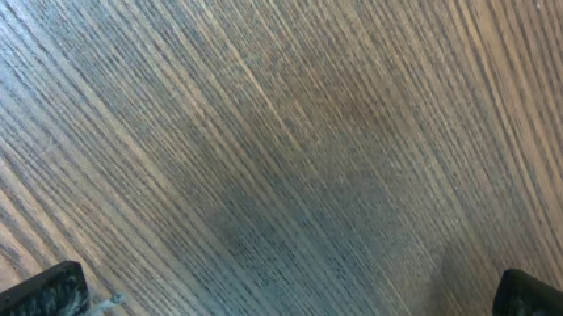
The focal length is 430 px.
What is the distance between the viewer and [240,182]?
4.77 inches

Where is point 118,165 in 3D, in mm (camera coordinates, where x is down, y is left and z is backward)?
(2, 43, -116)

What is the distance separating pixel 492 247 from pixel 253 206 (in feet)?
0.263

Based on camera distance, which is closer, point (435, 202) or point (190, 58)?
point (190, 58)

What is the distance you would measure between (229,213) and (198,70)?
4.1cm

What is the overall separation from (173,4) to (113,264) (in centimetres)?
7.4

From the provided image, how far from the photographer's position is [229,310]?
0.133 m

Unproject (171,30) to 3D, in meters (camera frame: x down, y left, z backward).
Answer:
(-0.032, 0.028, -0.106)

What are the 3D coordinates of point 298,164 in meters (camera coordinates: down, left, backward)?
(0.002, -0.005, -0.121)

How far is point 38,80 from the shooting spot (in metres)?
0.106

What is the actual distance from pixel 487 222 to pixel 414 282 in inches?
1.21

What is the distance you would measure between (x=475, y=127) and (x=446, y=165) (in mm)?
14

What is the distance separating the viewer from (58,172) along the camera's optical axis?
0.375 ft

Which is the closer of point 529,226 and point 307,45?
point 307,45

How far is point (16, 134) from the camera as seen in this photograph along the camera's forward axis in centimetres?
11.0

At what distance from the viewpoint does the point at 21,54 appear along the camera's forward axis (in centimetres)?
10.4

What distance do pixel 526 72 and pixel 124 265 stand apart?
130mm

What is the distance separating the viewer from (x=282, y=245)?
12.9 centimetres

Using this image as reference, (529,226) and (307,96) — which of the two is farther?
(529,226)

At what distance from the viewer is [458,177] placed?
129mm

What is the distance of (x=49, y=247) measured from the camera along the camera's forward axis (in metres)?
0.121
